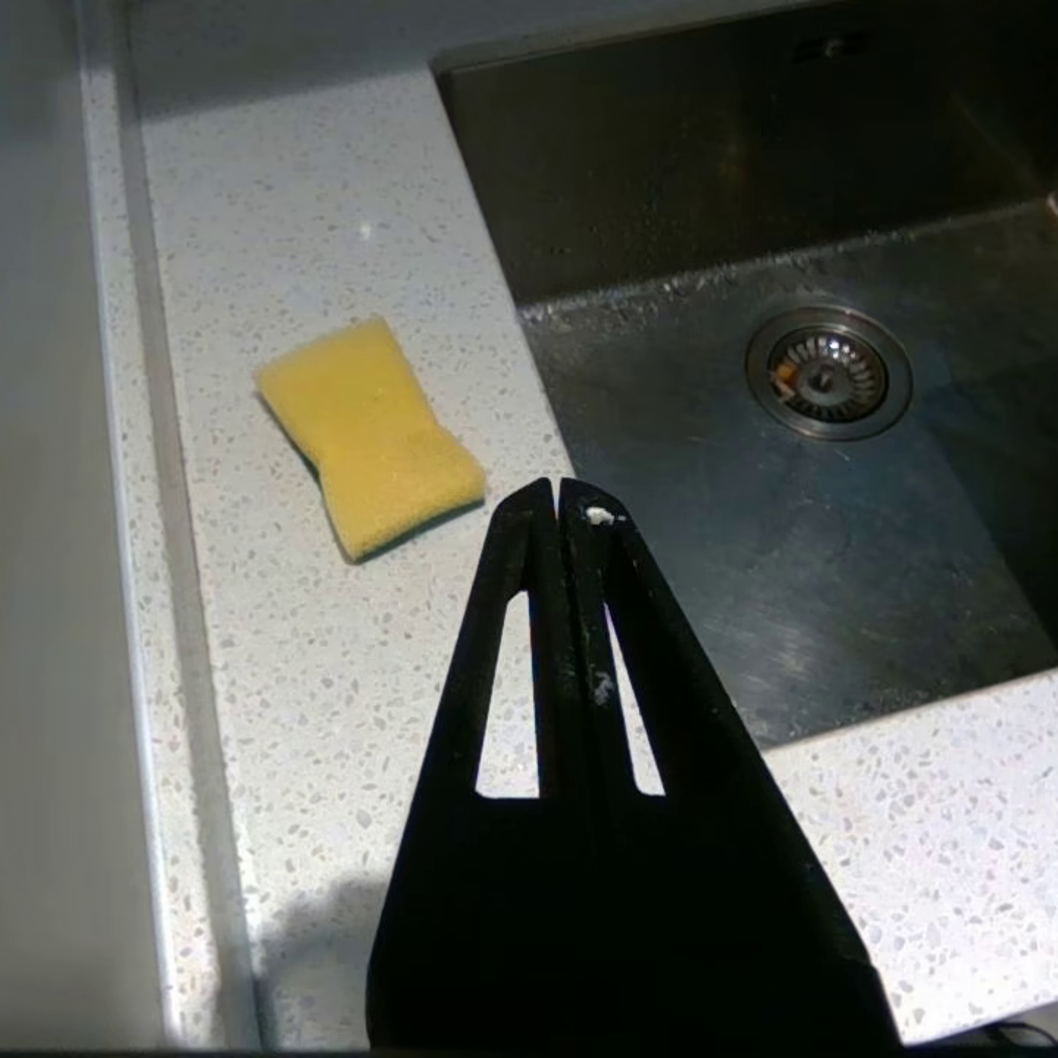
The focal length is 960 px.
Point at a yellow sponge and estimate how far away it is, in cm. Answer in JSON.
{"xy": [398, 472], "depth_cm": 35.3}
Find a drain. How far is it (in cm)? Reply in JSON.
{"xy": [829, 369], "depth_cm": 65.7}
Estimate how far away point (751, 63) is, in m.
0.549
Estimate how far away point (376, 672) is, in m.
0.337
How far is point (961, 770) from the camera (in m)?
0.316
